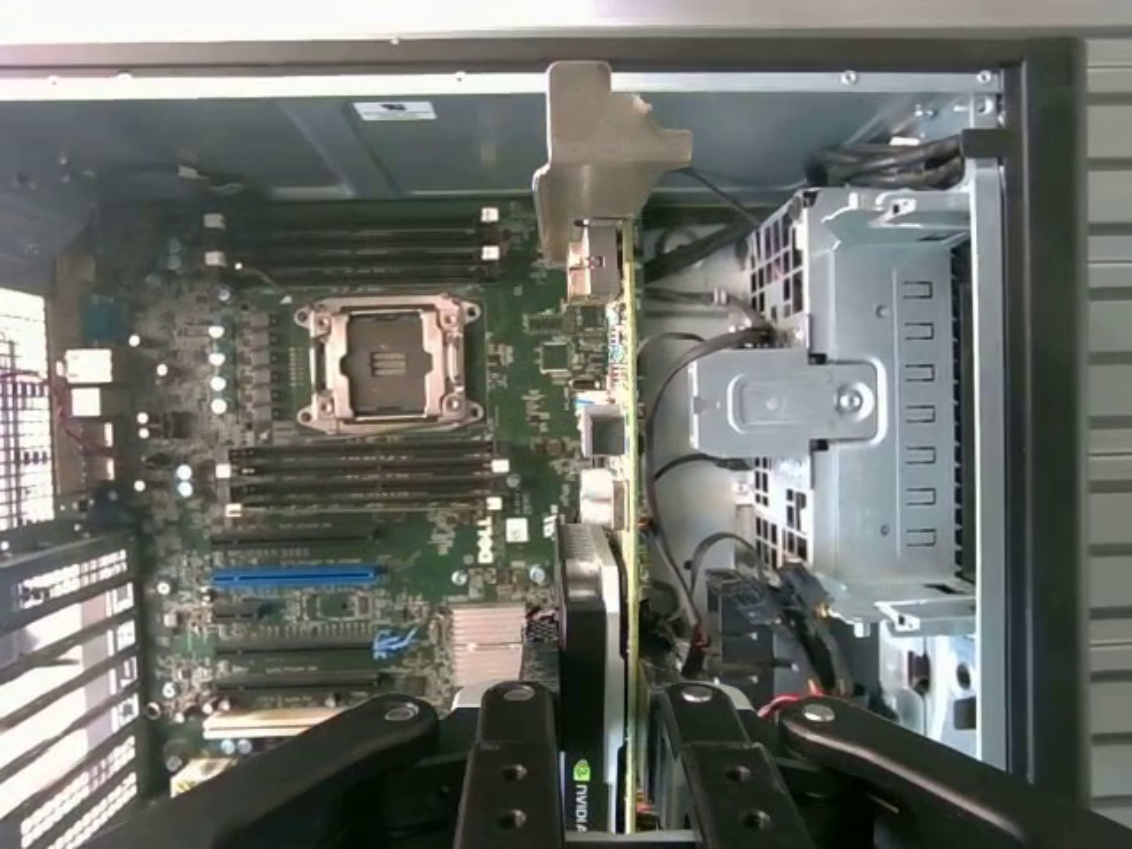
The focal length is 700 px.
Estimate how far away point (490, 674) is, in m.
0.389
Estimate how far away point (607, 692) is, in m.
0.129
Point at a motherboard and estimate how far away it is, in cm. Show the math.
Location: (359, 397)
Endpoints: (318, 203), (435, 703)
Span in pixels = √((435 − 318)² + (703 − 203)²) = 514 px
Physical span ≈ 28.7 cm
Distance from the camera = focal length × physical span ÷ span in pixels = 700 × 28.7 ÷ 514 = 39.1 cm
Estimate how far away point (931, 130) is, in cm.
29.0
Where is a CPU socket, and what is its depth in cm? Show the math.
Location: (386, 352)
Endpoints: (312, 367), (464, 361)
Span in pixels = √((464 − 312)² + (367 − 361)²) = 152 px
Physical span ≈ 8.4 cm
Distance from the camera = focal length × physical span ÷ span in pixels = 700 × 8.4 ÷ 152 = 38.7 cm
